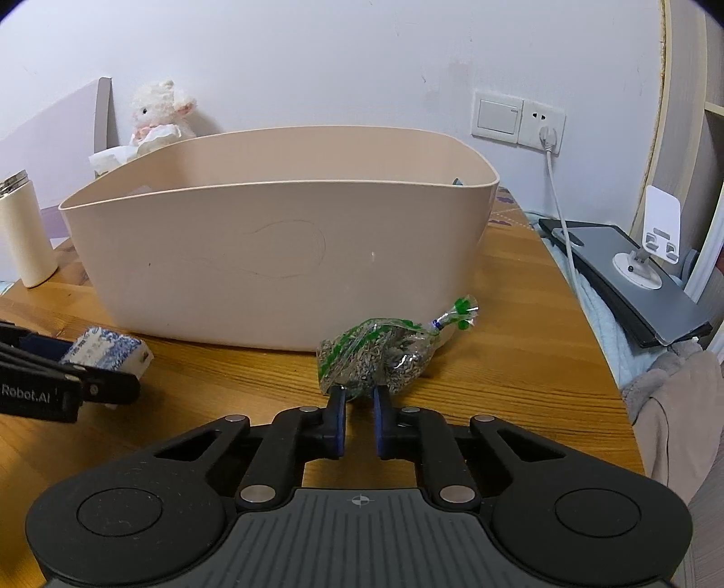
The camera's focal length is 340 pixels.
Please tell me the depth of the surface at <622, 128> as seen from the camera. Reply in plain English.
Answer:
42.6 cm or so.
From the camera, how far is the surface at <160, 329>? Reply in plain English.
Answer:
It's about 21.0 cm away.
Where in the image do you see the grey stand, and how far from the camera (in cm)? It may not be in the frame, in which case answer "None".
Answer:
<629, 276>, 39.4 cm
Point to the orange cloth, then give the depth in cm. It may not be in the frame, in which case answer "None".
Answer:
None
